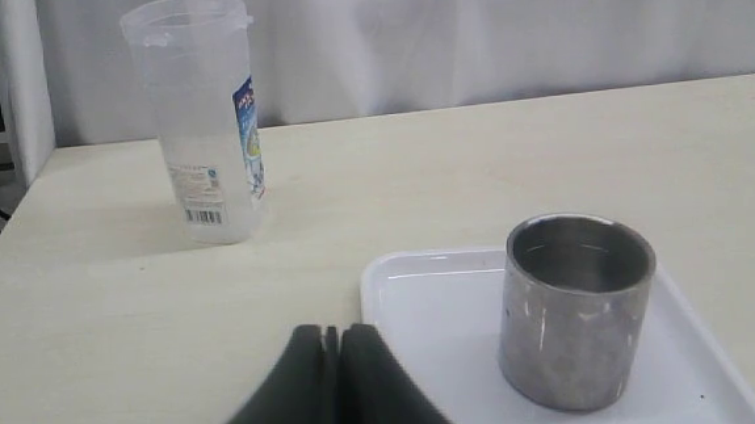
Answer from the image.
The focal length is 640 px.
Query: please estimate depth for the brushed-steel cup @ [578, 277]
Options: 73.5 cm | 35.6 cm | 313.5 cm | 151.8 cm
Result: 35.6 cm
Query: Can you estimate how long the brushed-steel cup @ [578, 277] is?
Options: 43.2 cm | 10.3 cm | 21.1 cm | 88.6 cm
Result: 10.3 cm
